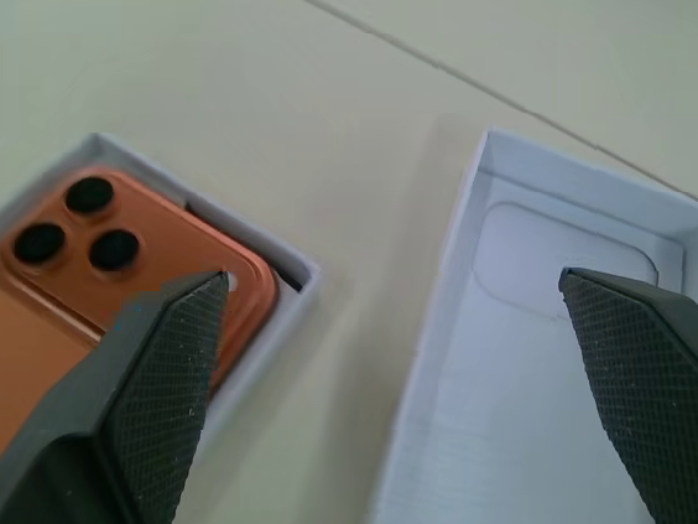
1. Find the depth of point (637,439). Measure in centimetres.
About 7.6 centimetres
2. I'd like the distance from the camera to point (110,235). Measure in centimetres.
About 14.8 centimetres
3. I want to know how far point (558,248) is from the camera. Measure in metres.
About 0.193 metres
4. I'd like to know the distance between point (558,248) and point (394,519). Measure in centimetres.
About 11.8 centimetres
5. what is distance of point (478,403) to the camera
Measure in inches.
About 6.3 inches
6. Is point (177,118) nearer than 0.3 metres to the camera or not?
Yes
